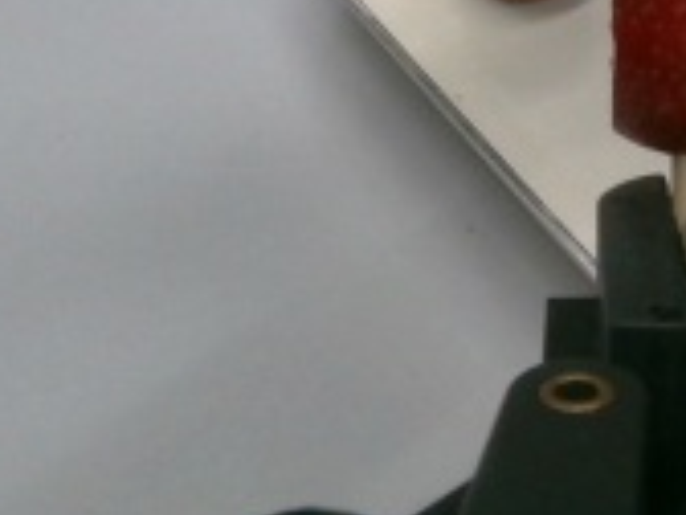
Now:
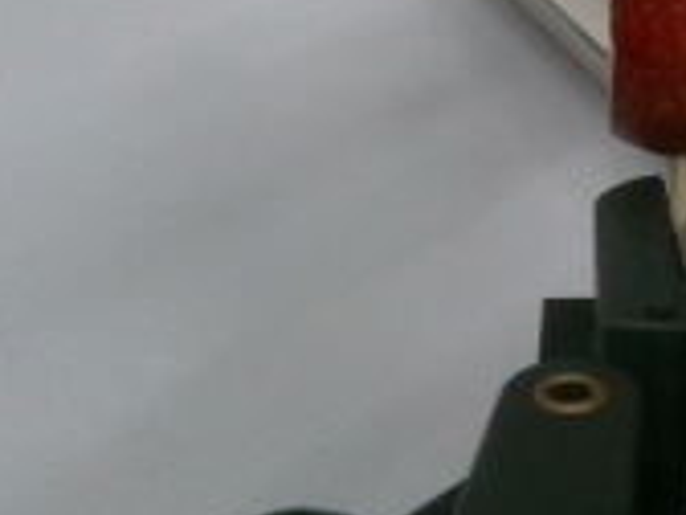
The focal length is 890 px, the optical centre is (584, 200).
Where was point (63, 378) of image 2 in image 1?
out of view
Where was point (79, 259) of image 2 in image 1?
out of view
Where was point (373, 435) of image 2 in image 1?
out of view
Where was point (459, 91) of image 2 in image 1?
[308, 142]
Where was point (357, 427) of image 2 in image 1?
out of view
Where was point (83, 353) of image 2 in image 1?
out of view
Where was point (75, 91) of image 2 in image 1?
out of view
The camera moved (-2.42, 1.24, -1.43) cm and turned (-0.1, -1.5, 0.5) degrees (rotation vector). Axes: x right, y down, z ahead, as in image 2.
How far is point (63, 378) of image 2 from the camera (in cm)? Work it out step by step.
Match in image 1: out of view, so can't triangulate
Estimated depth ≈ 15.3 cm
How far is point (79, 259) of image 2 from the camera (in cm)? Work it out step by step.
Match in image 1: out of view, so can't triangulate
Estimated depth ≈ 16.6 cm
